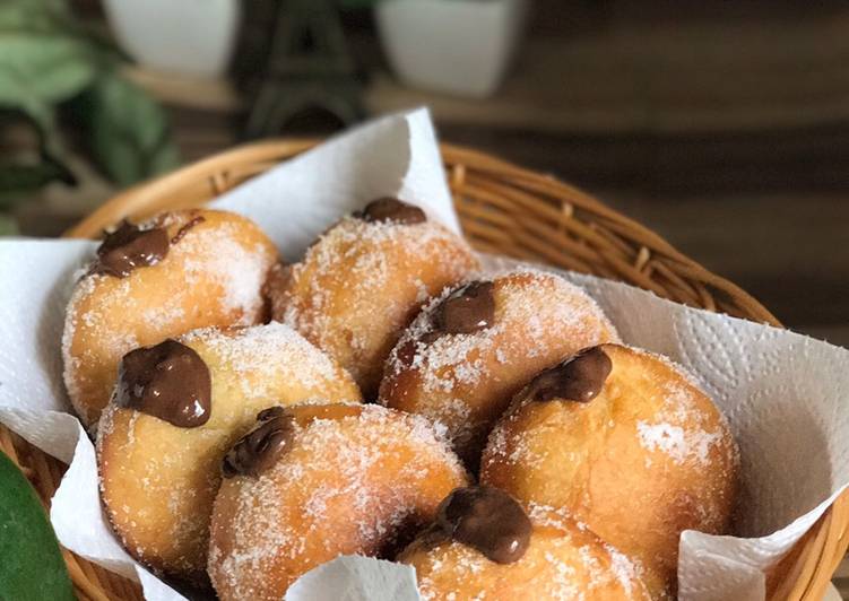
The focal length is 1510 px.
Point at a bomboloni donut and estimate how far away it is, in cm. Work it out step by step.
Pixel: (195, 429)
Edges: (115, 531), (280, 325)
Size in pixels = sqrt((280 - 115)^2 + (531 - 325)^2) = 264 px
True size: about 7.2 cm
Distance = focal length * true size / size in pixels = 1510 * 7.2 / 264 = 41.2 cm
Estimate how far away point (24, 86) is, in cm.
75.2
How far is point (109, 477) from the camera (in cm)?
41.3
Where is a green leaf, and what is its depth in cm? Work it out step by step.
Pixel: (126, 130)
Edges: (95, 81), (155, 174)
Size in pixels = sqrt((155 - 95)^2 + (174 - 81)^2) = 111 px
True size: about 5.9 cm
Distance = focal length * true size / size in pixels = 1510 * 5.9 / 111 = 80.3 cm
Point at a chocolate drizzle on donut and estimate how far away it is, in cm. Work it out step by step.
Pixel: (166, 384)
Edges: (120, 365), (210, 402)
Size in pixels = sqrt((210 - 120)^2 + (402 - 365)^2) = 97 px
True size: about 2.6 cm
Distance = focal length * true size / size in pixels = 1510 * 2.6 / 97 = 40.5 cm
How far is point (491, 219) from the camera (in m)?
0.550
